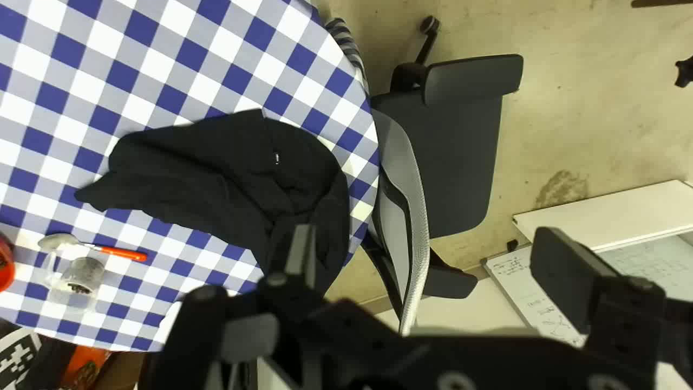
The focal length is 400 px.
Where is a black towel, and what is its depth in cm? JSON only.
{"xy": [234, 176], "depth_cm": 77.8}
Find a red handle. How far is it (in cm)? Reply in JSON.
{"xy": [126, 253], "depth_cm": 82.2}
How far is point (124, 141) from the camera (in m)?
0.69
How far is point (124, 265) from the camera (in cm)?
84.8
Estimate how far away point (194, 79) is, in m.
0.68
